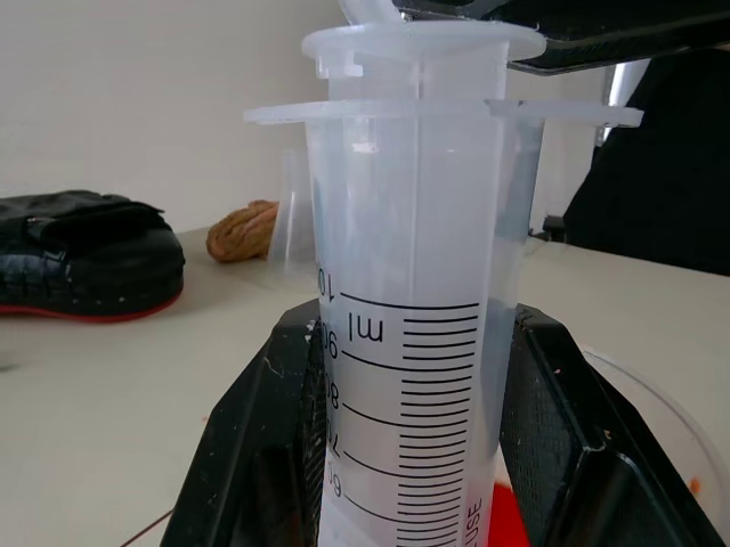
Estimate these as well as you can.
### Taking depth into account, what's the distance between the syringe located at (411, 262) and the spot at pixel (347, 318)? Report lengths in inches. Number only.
0.6

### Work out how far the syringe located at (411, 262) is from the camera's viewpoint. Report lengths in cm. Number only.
6.8

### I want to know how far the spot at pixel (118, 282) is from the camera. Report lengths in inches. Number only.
12.8

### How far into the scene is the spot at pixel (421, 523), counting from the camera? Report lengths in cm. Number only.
8.3

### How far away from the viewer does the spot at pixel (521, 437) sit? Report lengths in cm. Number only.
7.3

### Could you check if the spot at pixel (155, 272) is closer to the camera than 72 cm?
yes

